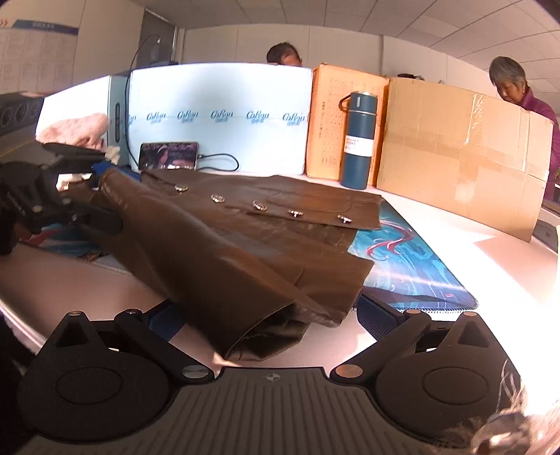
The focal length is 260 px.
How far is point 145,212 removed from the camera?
6.35 inches

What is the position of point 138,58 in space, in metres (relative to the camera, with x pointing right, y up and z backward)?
(-1.839, 2.394, -2.650)

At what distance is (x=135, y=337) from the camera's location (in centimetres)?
6.9

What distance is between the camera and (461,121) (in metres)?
0.415

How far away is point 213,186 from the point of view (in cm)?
42.8

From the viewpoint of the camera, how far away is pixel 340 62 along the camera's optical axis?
134.26 inches

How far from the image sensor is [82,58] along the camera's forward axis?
1.725 meters

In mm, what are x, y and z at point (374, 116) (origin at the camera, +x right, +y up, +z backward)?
(226, 257, -505)

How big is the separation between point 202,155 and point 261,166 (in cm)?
14.9

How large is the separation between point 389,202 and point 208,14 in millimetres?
4162

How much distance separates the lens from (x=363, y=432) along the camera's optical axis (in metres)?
0.037

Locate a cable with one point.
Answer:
(227, 154)

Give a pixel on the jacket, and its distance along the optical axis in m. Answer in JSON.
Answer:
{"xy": [265, 224], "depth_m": 0.300}

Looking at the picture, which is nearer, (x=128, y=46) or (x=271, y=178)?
(x=271, y=178)

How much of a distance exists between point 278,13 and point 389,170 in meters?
3.880

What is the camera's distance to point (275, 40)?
3379mm

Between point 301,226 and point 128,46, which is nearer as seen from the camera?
point 301,226

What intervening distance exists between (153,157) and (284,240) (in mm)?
504

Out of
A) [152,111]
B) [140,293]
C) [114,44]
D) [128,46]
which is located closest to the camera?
[140,293]
